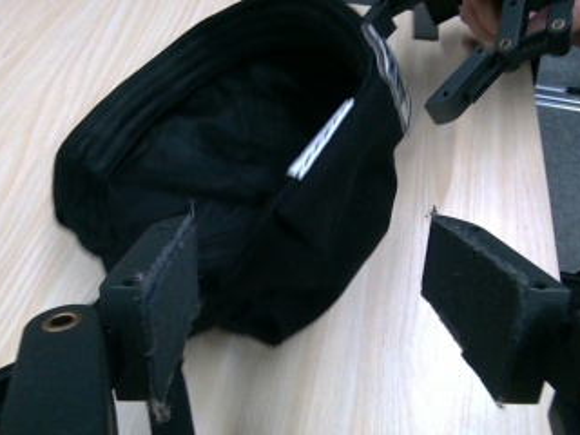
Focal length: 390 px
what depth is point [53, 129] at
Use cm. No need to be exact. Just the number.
28
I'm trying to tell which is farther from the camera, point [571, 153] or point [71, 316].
point [571, 153]
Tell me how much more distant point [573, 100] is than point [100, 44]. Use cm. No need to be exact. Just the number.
90
